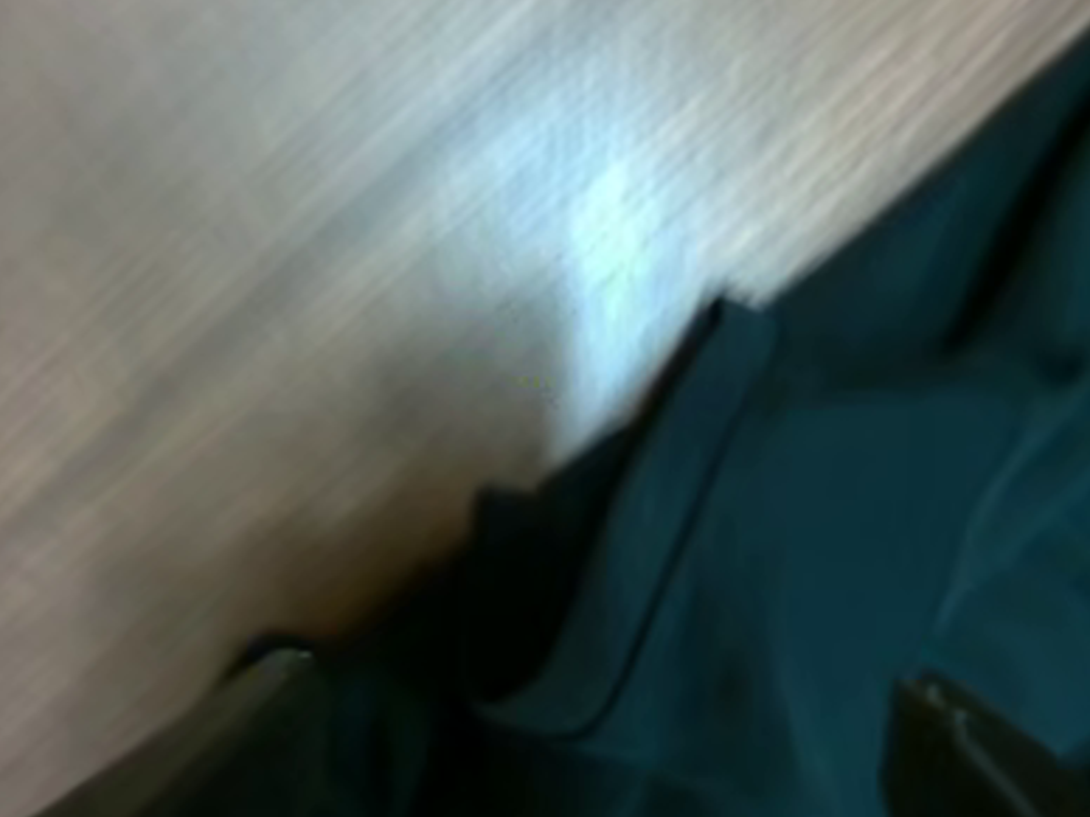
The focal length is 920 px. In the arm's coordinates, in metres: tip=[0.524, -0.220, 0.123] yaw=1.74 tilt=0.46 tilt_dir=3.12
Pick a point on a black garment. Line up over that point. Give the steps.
Black garment: pixel (1077, 464)
Spot straight below the gripper: (555, 515)
Error right in the picture ≈ 0.127 m
Error up in the picture ≈ 0.013 m
Picture right, in the arm's axes = (cos(yaw), sin(yaw)) = (cos(1.74), sin(1.74)) = (-0.168, 0.986)
Picture up, in the arm's axes = (-sin(yaw), cos(yaw)) = (-0.986, -0.168)
Move = error right × picture right + error up × picture up = 0.127 × (-0.168, 0.986) + 0.013 × (-0.986, -0.168) = (-0.034, 0.123) m
Target = tip + move = (0.524, -0.220) + (-0.034, 0.123) = (0.490, -0.097) m
Length of the move = √((-0.034)² + 0.123²) = 0.128 m
Lined up before the move (within 0.02 m)? 0.128 ≥ 0.02, so no
